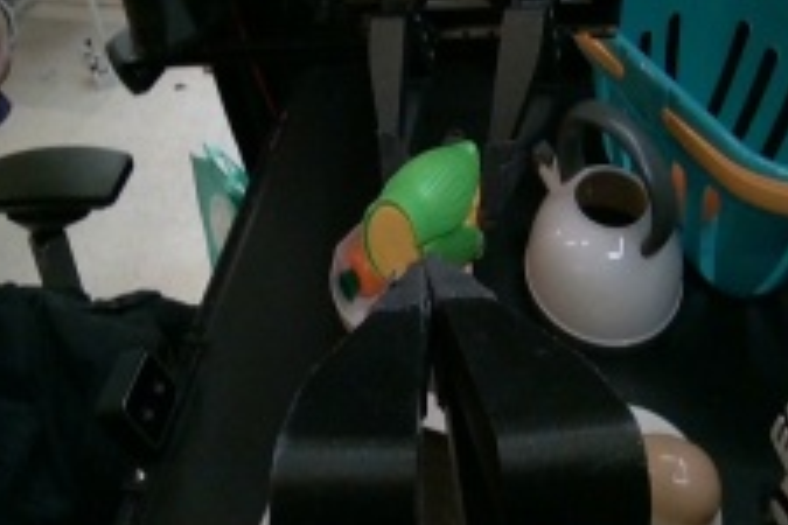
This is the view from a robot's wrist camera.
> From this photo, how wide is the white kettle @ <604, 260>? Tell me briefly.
In reality, the white kettle @ <604, 260> is 10.3cm wide.
